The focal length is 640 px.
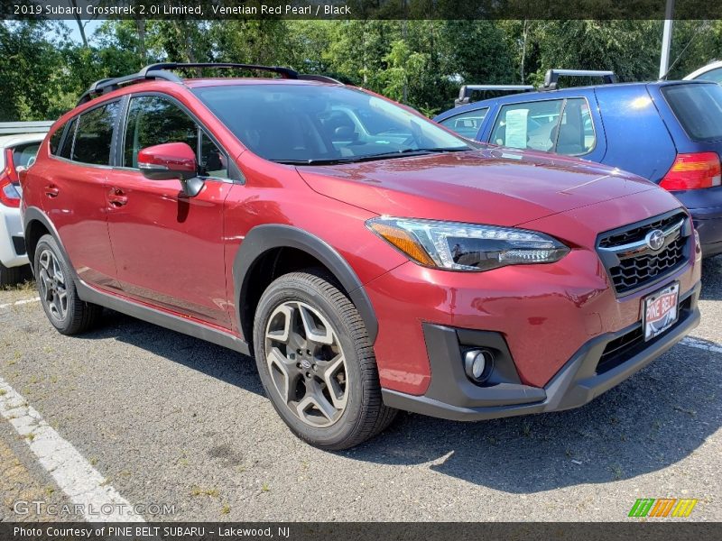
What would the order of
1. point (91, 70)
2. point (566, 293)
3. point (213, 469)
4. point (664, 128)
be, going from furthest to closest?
point (91, 70) > point (664, 128) > point (213, 469) > point (566, 293)

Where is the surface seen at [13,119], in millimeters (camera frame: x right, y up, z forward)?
(-13111, 5697, 23969)

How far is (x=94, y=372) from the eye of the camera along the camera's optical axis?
4.00m

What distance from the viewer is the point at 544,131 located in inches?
219

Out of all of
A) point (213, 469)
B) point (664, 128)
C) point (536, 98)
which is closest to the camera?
point (213, 469)

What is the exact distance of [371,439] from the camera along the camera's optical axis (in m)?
2.94

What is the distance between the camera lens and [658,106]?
466 centimetres

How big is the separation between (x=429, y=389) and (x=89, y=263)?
2746 millimetres

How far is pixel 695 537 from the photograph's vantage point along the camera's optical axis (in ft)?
7.15

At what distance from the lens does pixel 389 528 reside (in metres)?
2.31

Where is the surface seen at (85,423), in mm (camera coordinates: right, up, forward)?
(-1425, -791, 3287)

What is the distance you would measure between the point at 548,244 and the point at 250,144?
5.05 ft

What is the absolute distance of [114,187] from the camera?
148 inches

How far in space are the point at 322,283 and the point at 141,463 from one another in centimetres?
117

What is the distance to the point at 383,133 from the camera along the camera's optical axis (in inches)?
143

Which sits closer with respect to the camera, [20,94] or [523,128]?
[523,128]

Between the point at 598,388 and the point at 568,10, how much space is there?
127 ft

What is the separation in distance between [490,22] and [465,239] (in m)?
38.5

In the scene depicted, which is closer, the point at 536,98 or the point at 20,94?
the point at 536,98

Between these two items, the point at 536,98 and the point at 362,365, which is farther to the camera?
the point at 536,98

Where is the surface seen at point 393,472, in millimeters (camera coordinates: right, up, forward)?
(139, -854, 2680)

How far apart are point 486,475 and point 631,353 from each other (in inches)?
30.4

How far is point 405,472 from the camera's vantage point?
2682 mm
